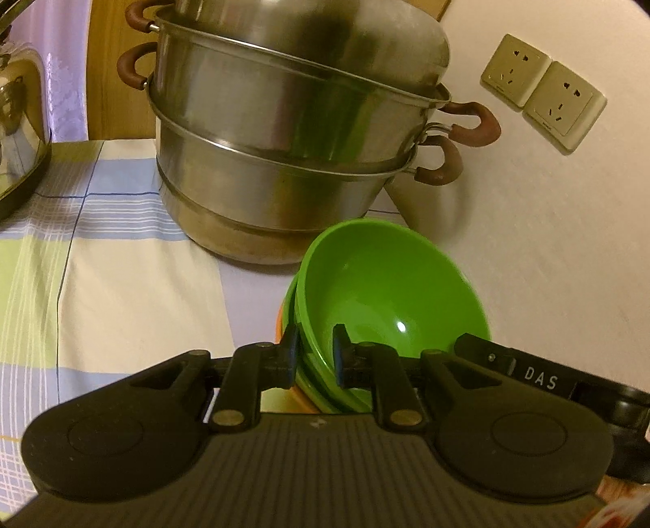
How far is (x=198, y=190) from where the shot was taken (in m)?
0.228

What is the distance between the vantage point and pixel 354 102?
0.579 ft

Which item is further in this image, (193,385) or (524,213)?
(524,213)

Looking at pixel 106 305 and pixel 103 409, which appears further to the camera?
pixel 106 305

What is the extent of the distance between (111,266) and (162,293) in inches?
2.57

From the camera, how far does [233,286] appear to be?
29.1 centimetres

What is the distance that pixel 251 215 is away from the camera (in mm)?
238

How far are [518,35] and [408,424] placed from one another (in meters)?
0.445

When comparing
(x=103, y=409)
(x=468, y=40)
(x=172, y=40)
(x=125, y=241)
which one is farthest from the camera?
(x=468, y=40)

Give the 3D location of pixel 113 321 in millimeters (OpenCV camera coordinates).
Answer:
(-181, 58, 221)

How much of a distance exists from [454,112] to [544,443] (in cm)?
32.7

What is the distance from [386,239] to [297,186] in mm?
76

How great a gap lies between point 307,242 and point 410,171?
4.81 inches

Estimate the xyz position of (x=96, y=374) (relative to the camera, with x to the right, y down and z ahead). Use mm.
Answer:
(-183, 98, 188)

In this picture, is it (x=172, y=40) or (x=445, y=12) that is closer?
(x=172, y=40)

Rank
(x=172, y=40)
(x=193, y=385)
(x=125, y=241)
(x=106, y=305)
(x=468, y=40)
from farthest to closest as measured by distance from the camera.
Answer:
(x=468, y=40) > (x=125, y=241) > (x=106, y=305) > (x=172, y=40) > (x=193, y=385)

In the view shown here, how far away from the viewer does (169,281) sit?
0.268 meters

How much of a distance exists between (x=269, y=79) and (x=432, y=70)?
134mm

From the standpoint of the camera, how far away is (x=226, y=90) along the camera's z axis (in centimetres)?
16.6

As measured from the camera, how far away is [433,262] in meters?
0.214

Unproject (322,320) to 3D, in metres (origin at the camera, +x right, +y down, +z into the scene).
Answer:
(0.004, 0.045, 0.209)

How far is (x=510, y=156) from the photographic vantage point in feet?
0.991

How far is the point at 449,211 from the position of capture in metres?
0.400
